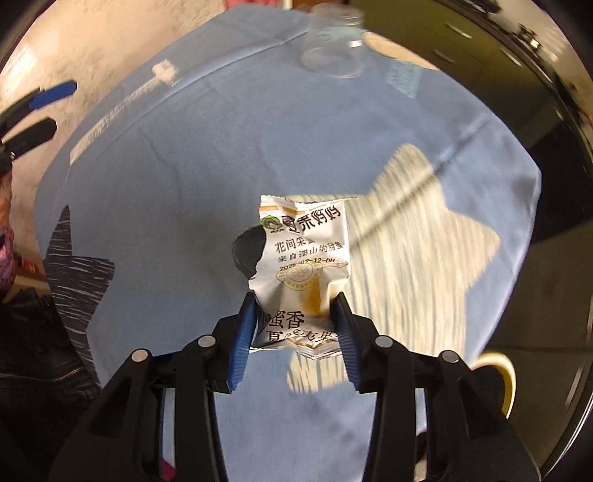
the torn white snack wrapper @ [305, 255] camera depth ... 100 mm
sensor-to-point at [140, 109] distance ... 163 mm
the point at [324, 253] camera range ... 100 mm
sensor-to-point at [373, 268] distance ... 126 mm
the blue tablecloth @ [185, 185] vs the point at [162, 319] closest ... The point at [162, 319]
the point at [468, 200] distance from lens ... 137 mm
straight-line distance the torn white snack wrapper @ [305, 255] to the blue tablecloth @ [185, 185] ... 100 mm
